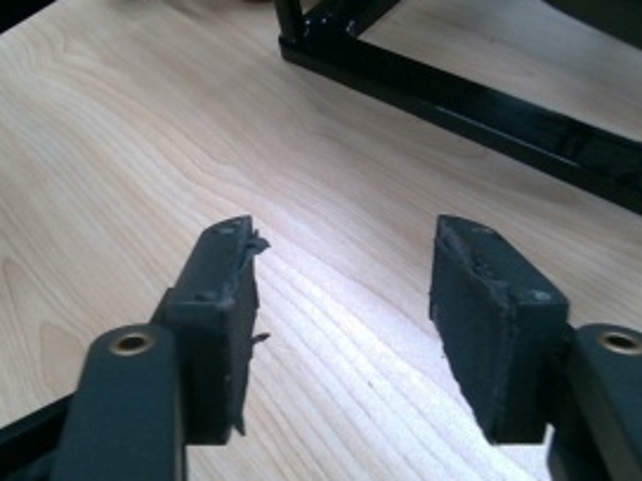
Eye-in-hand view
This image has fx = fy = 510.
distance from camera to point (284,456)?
7.9 inches.
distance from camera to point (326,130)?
11.7 inches.
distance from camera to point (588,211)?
9.3 inches.
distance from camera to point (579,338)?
2.8 inches.
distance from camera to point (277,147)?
11.7 inches.
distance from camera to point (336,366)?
8.5 inches.
